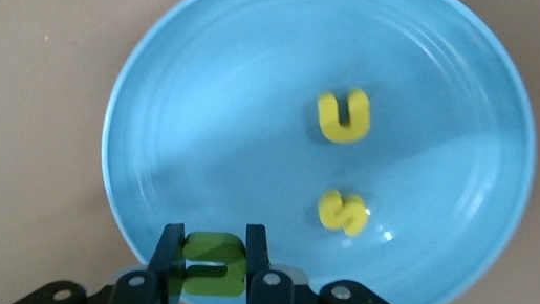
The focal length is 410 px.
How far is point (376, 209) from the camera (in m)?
0.210
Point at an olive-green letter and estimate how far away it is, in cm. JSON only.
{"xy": [215, 244], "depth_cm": 14.7}
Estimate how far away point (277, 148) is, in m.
0.205
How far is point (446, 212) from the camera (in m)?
0.203
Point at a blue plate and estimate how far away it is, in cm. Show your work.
Location: (214, 101)
Opposite edges: (115, 82), (533, 170)
Apparent span = sqrt((533 - 115)**2 + (170 - 82)**2) = 427 px
Real span ~ 18.9 cm
Depth = focal length * real span / apparent span = 410 * 18.9 / 427 = 18.1 cm
